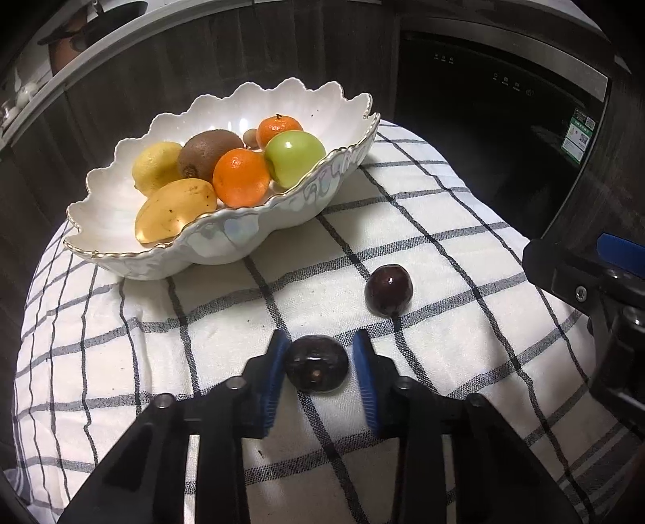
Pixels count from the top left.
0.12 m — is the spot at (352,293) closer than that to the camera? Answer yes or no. No
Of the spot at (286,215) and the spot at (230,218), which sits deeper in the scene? The spot at (286,215)
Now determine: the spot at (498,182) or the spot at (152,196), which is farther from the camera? The spot at (498,182)
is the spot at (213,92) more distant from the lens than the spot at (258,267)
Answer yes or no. Yes
